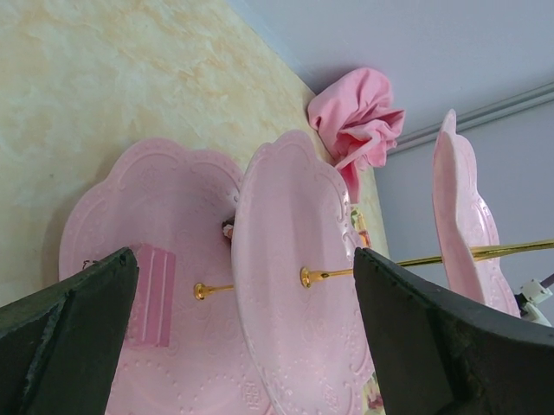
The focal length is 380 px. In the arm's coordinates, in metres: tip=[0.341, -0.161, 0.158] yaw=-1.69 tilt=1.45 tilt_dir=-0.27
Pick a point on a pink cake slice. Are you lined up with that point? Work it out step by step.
Pink cake slice: at (150, 322)
Spot straight below the gripper: (66, 310)
Gap right in the picture ≈ 0.041 m
Gap up in the picture ≈ -0.004 m
Picture right, in the arm's axes = (cos(yaw), sin(yaw)) = (cos(-1.69), sin(-1.69)) = (-0.119, -0.993)
Picture up, in the arm's axes = (-sin(yaw), cos(yaw)) = (0.993, -0.119)
Move = gap right · picture right + gap up · picture up = 0.041 · (-0.119, -0.993) + (-0.004) · (0.993, -0.119) = (-0.009, -0.040) m
Target = tip + move = (0.341, -0.161) + (-0.009, -0.040) = (0.332, -0.201) m
Distance to move = √((-0.009)² + (-0.040)²) = 0.041 m
Lined up (within 0.02 m)? 0.041 ≥ 0.02, so no
